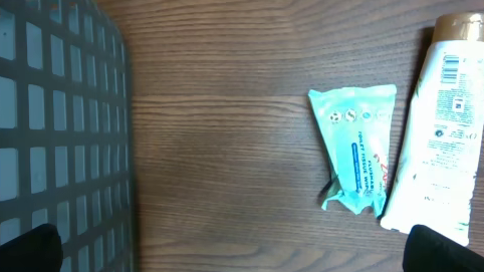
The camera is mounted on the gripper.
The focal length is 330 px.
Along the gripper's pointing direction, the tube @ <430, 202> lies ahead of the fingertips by 17 centimeters.
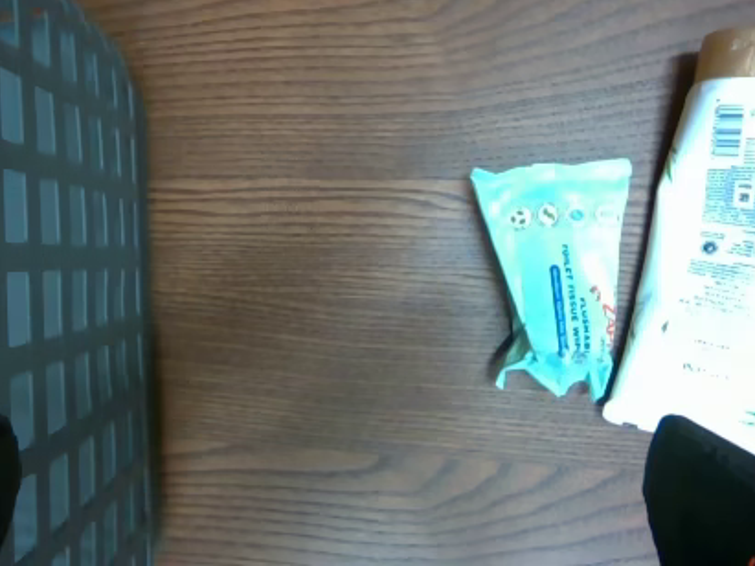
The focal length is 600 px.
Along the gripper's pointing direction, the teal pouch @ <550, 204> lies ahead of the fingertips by 22 centimeters.
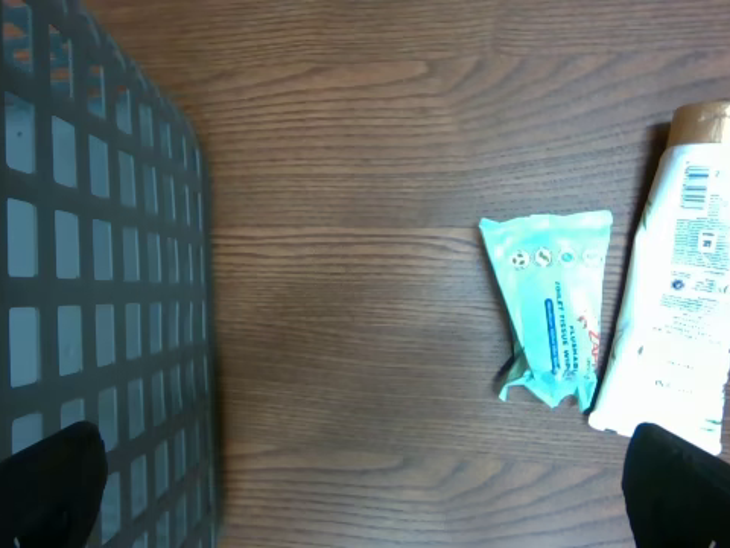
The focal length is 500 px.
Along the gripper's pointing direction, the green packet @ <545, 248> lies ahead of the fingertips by 22 centimeters.
